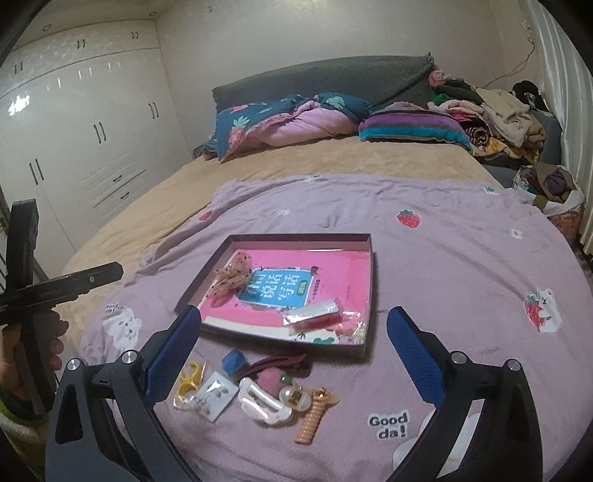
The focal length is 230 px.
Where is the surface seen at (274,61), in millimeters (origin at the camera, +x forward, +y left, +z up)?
(1799, 218, 1815)

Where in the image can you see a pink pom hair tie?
[271,379]

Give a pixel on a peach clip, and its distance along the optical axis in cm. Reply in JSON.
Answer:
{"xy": [313, 422], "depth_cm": 19.9}

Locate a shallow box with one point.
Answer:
[367,283]

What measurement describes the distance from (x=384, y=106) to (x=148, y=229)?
76.98 inches

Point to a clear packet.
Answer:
(315, 312)

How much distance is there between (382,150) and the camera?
949mm

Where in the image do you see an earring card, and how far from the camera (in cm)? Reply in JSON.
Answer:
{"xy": [215, 396], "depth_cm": 23.6}

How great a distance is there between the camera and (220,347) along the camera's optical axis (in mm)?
313

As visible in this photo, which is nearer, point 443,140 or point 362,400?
point 362,400

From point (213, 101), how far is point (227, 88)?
34.0 cm

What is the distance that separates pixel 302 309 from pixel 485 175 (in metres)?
0.834

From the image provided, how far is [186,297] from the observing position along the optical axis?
371 mm

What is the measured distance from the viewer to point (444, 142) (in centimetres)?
95.4

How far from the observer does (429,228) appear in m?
0.437

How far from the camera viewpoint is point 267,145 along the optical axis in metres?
1.396

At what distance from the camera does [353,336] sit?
0.954ft

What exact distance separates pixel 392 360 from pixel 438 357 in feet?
0.727

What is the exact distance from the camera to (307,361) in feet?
0.905

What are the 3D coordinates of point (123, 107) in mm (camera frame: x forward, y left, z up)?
(1635, 1857, 1448)

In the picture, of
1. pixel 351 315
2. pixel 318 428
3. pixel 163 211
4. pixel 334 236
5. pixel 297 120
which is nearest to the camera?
pixel 318 428

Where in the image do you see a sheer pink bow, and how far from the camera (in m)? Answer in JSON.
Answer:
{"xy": [232, 276], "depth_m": 0.404}
